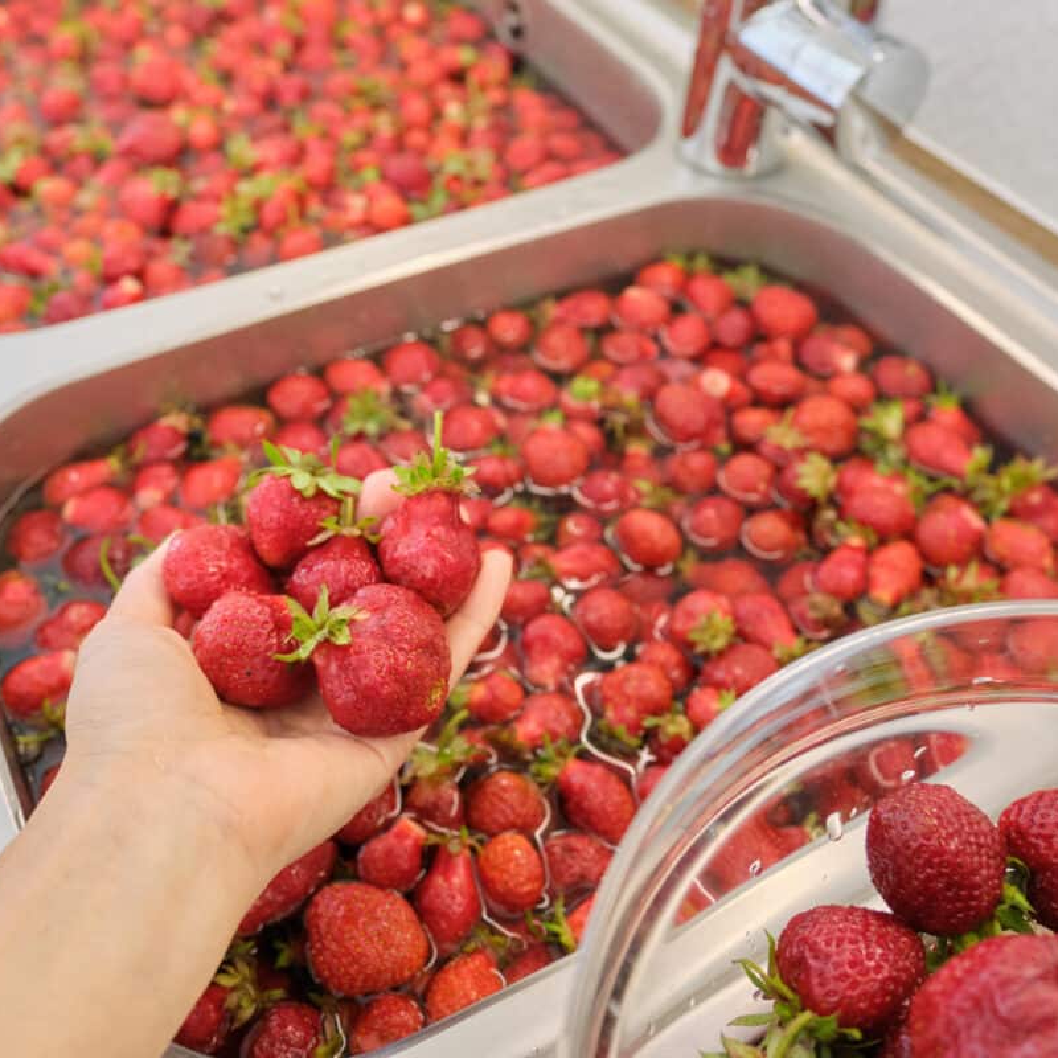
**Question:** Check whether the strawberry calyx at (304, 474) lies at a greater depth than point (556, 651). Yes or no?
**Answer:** No

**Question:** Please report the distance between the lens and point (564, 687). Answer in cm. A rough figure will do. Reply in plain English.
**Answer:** The depth of point (564, 687) is 37 centimetres.

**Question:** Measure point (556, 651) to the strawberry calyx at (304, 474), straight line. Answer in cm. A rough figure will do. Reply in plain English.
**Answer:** A straight line from point (556, 651) to the strawberry calyx at (304, 474) would be 9 centimetres long.

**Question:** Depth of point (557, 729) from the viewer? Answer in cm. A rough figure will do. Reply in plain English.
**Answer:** Relative to the camera, point (557, 729) sits at a depth of 36 centimetres.

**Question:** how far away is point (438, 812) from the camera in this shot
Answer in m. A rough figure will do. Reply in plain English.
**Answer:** From where the picture was taken, point (438, 812) is about 0.34 metres away.

